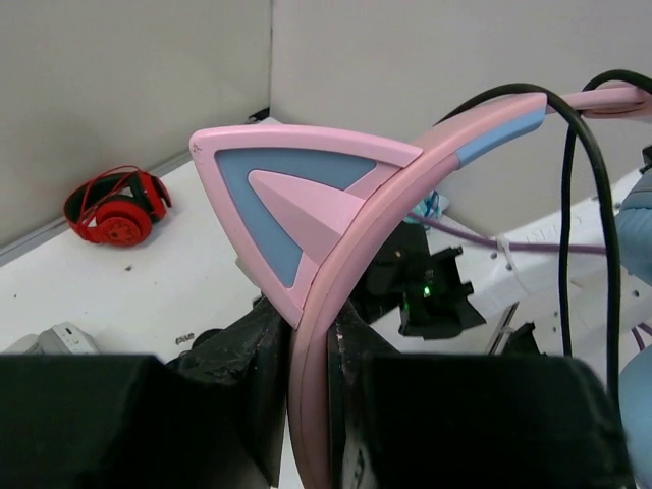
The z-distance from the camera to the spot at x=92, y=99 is 655 mm.
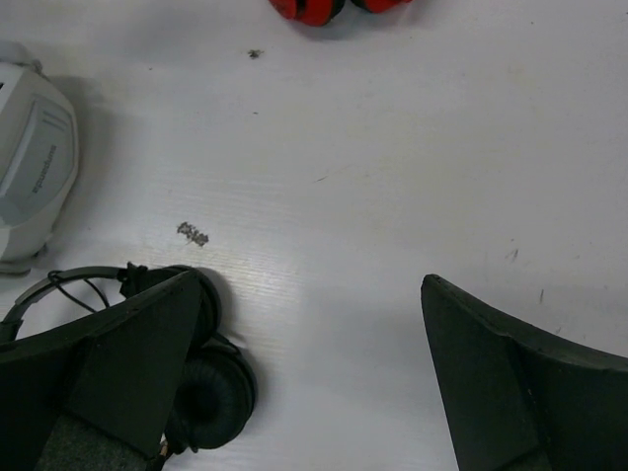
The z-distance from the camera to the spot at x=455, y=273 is 303 mm.
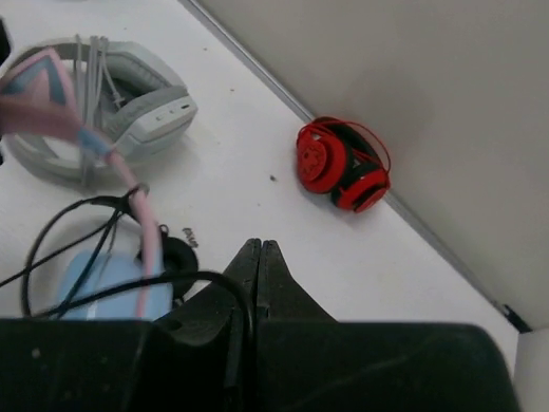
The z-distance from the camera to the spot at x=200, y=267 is 505 mm.
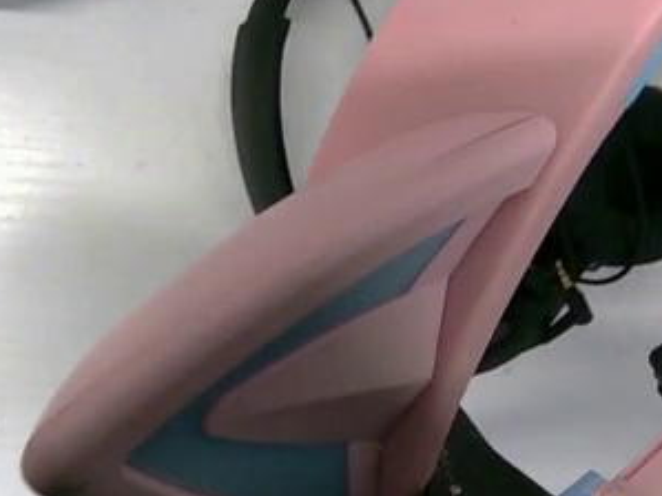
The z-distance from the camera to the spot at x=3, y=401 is 282 mm.
